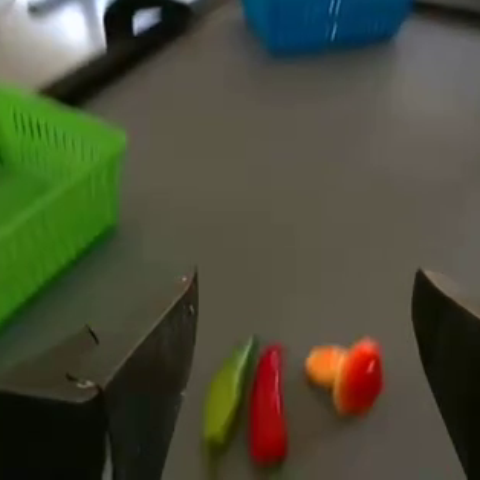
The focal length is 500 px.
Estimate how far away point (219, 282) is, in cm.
25.7
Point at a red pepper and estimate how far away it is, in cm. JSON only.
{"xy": [269, 433], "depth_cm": 19.0}
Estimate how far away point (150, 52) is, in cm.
43.3
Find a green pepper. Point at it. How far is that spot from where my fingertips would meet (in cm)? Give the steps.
Where the fingertips would meet: at (298, 296), depth ≈ 11.0 cm
Green pepper: at (228, 382), depth ≈ 20.5 cm
Forward = object depth − fingertip depth = 20.5 − 11.0 = 9.5 cm
Right of the fingertips ≈ -2.0 cm
Down from the fingertips ≈ 5.3 cm
Total distance = √(forward² + right² + down²) = √(9.5² + (-2.0)² + 5.3²) = 11.1 cm
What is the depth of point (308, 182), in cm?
31.2
